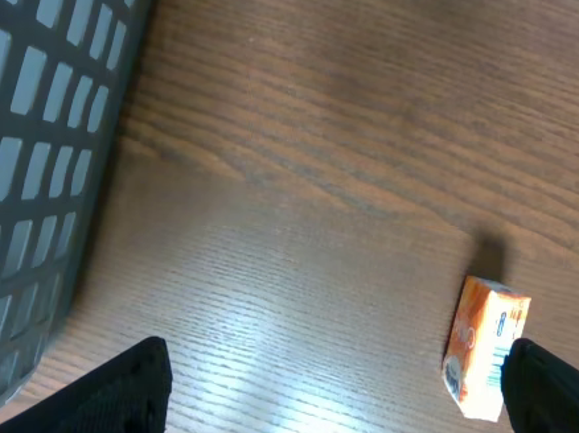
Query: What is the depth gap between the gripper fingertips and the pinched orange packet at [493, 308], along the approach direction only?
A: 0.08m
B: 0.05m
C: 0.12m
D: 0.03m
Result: C
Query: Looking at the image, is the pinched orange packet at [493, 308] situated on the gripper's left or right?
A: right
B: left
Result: A
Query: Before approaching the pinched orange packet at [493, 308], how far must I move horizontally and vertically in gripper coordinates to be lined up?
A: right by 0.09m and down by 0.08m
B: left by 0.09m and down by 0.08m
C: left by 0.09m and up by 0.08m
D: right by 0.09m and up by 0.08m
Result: A
